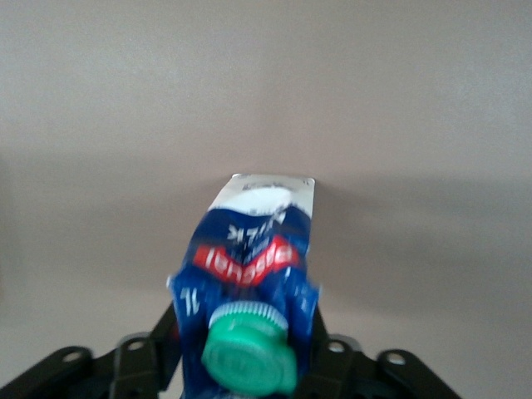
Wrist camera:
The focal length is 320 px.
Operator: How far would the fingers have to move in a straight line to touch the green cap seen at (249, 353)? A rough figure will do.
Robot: Something like 6 centimeters.
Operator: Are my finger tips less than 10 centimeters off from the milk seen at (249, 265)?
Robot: yes
